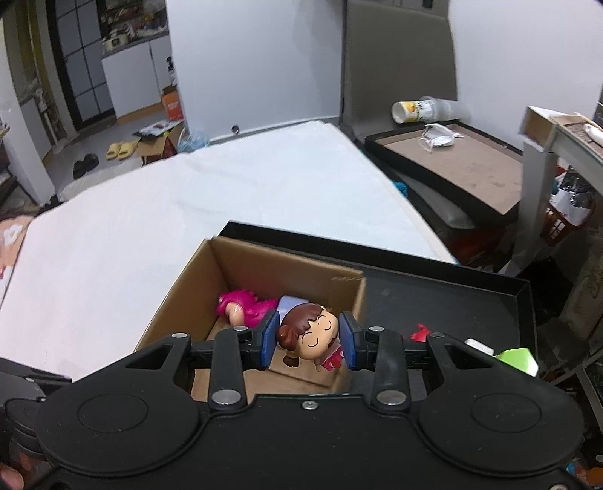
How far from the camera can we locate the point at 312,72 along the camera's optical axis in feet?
4.483

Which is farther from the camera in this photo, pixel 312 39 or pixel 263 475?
pixel 312 39

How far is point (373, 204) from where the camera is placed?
43.7 cm

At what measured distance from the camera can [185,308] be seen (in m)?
0.237

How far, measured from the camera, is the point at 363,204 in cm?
43.9

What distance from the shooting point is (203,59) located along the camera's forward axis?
3.671 feet

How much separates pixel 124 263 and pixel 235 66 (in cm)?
129.5

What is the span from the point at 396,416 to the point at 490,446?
0.073ft

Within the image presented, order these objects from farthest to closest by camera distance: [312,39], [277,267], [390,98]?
1. [312,39]
2. [390,98]
3. [277,267]

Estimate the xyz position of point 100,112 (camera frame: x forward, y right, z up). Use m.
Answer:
(2.244, -2.393, 1.557)

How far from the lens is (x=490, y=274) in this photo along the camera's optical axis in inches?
11.67

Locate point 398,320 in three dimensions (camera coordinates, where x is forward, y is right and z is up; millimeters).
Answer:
(299, 100, -80)

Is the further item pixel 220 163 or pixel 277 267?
pixel 220 163

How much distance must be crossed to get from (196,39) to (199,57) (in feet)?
0.351

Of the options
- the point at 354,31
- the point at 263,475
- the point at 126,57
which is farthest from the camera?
the point at 126,57

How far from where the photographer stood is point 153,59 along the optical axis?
5.831ft

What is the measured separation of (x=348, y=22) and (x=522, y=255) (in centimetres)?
70.0

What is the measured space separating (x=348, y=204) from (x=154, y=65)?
255.0 cm

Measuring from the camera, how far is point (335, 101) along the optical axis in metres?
1.544

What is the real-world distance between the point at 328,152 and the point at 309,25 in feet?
3.805

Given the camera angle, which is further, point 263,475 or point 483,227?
point 483,227

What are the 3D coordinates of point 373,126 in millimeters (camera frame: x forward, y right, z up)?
(717, 175, 344)

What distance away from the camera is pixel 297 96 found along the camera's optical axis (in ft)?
4.762
